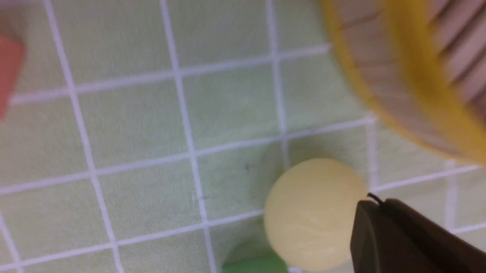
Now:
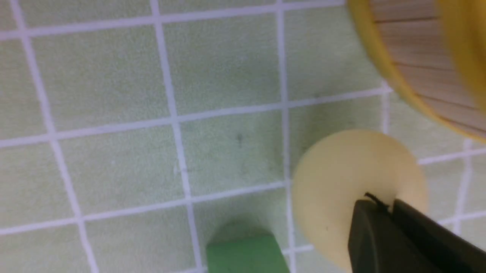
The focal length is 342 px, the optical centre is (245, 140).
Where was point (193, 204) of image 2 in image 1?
[209, 227]
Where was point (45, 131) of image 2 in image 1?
[87, 169]
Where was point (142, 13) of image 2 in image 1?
[165, 68]
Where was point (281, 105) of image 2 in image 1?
[281, 137]
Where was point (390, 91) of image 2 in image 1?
[374, 120]
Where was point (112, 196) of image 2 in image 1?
[140, 222]
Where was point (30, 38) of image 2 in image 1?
[77, 93]
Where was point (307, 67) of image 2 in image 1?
[300, 105]
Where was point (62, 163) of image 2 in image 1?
[100, 195]
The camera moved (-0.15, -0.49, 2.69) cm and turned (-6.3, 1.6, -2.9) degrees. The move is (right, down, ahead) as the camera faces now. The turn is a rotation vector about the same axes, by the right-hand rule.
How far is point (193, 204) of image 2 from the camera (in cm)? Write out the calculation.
Match in image 1: (209, 227)
Lens distortion: small
With the camera's turn undone = (209, 227) rotated by (6.3, -1.6, 2.9) degrees = (197, 186)
Shift in y = 186 - 204 = -18 px
Pixels from centre = 186 - 140 = 46 px
Depth = (focal length * move down - pixels from centre * move ahead) / shift = (342 * (-0.49) - 46 * 2.69) / (-18) = (-167.58 - 123.74) / (-18) = -291.32 / (-18) = 16.2 cm
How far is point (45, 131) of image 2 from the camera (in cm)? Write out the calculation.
Match in image 1: (87, 169)
Lens distortion: small
With the camera's turn undone = (87, 169) rotated by (6.3, -1.6, 2.9) degrees = (75, 123)
Shift in x = 75 - 45 = 30 px
Pixels from centre = 75 - 245 = -170 px
Depth = (focal length * move right - pixels from centre * move ahead) / shift = (342 * (-0.15) - (-170) * 2.69) / 30 = (-51.3 - (-457.3)) / 30 = 406 / 30 = 13.5 cm
